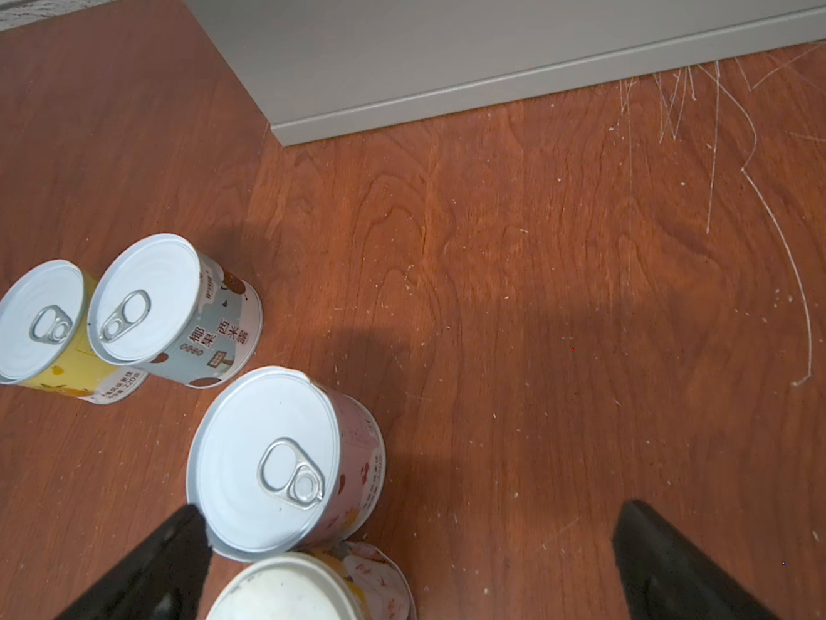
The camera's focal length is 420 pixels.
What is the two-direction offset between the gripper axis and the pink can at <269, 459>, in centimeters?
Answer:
5.9cm left / 5.9cm down
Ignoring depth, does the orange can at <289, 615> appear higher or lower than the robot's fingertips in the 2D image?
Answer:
Lower
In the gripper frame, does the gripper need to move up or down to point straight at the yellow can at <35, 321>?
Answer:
Down
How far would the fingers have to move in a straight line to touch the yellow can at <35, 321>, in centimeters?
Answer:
28.1cm
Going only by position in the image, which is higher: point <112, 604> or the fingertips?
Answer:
The fingertips
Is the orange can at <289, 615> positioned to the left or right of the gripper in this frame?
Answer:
Left
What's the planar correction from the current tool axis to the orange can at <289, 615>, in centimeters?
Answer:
4.0cm left / 7.2cm down
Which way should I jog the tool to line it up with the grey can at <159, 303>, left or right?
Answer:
Left
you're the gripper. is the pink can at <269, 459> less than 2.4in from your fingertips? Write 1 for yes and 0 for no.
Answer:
0
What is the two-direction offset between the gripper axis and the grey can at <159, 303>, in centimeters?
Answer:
13.7cm left / 2.7cm down
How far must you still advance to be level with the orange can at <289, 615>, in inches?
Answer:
0.8in
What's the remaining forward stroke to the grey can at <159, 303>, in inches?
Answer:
5.8in
